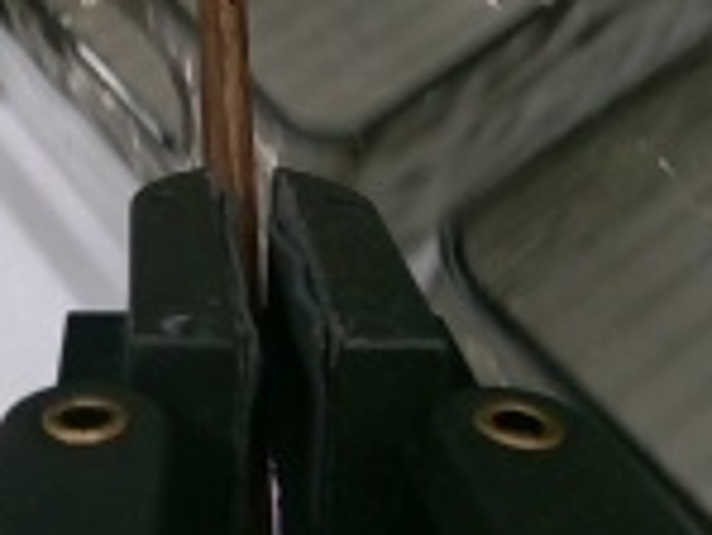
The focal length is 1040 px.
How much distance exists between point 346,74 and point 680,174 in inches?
3.19

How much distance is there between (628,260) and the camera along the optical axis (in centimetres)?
24.9

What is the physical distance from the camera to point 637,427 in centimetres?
23.1

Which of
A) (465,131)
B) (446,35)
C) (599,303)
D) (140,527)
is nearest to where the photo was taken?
(140,527)

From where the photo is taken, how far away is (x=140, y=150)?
0.225m

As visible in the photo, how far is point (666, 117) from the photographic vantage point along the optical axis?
269 mm

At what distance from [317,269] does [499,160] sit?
0.157 m

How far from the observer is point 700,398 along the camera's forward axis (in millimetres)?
236

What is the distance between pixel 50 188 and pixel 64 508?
188mm

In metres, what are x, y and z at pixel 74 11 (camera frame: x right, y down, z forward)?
(-0.058, -0.053, 0.207)

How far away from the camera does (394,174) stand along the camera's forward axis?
19.1 cm

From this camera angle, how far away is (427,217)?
231 millimetres

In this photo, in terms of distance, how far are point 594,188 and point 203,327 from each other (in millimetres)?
195

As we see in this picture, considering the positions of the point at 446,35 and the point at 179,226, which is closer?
the point at 179,226

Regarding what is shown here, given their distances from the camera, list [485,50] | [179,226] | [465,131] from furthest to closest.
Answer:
[465,131], [485,50], [179,226]

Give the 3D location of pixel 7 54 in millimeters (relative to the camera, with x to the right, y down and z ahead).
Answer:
(-89, -54, 253)

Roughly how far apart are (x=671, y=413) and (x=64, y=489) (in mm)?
190

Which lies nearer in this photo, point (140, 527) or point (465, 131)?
point (140, 527)

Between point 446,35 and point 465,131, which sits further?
point 446,35

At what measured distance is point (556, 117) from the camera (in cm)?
23.9

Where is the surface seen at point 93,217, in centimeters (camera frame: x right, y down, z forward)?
(-6.1, -1.1, 23.5)

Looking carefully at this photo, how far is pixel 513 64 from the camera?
191 mm

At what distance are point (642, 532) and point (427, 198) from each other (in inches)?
6.13
